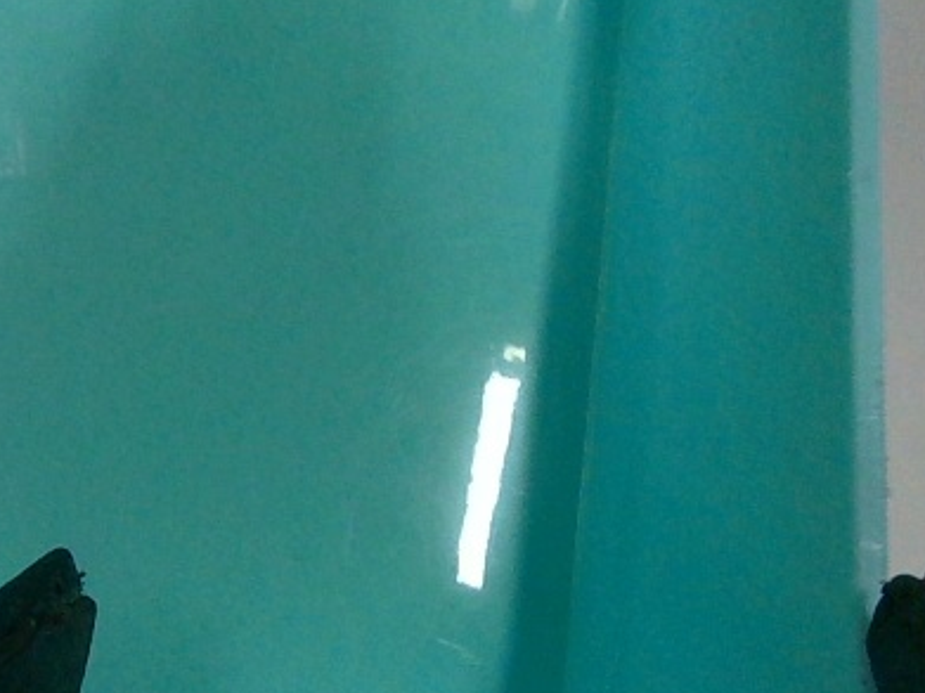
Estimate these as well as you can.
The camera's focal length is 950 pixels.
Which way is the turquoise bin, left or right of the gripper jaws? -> Left.
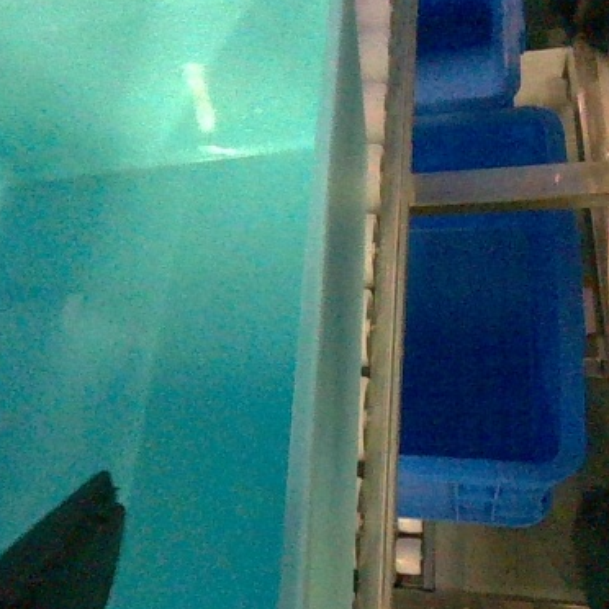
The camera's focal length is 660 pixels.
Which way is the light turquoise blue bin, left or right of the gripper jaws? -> Left.
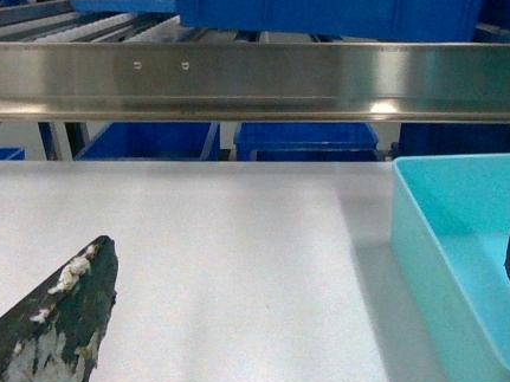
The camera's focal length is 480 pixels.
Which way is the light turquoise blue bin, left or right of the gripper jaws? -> Right.
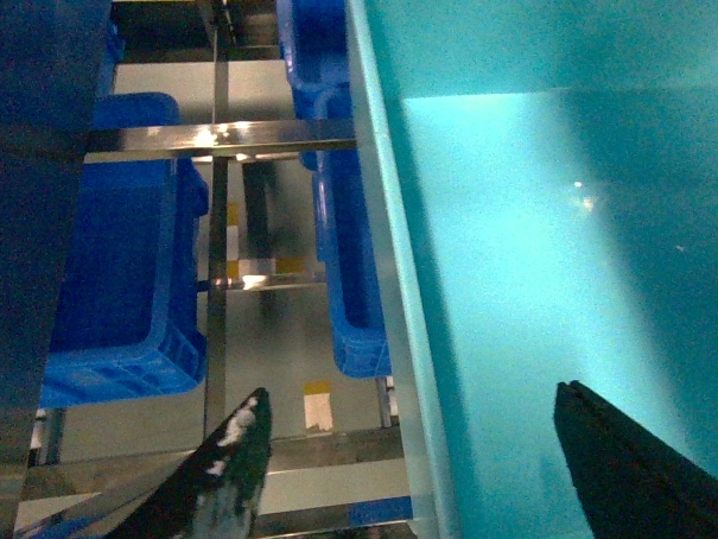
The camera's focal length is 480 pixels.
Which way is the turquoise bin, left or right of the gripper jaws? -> Right.
